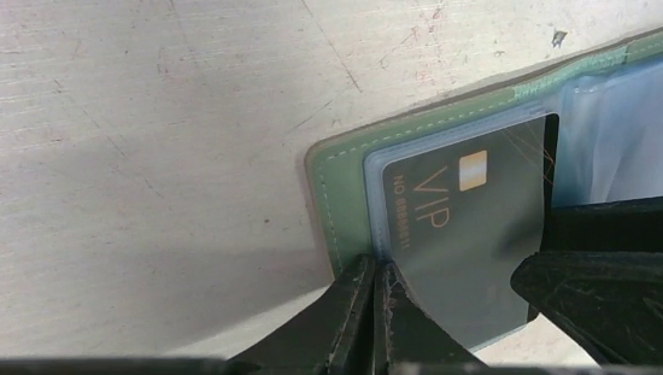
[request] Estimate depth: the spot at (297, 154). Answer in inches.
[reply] 4.9 inches.
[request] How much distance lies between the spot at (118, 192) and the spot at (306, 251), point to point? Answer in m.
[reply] 0.049 metres.
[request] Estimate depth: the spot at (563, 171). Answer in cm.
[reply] 15.9 centimetres.
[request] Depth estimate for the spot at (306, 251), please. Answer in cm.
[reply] 14.2 centimetres.
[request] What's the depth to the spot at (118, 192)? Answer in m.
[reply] 0.114 metres.
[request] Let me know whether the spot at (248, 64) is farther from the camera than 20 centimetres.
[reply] No.
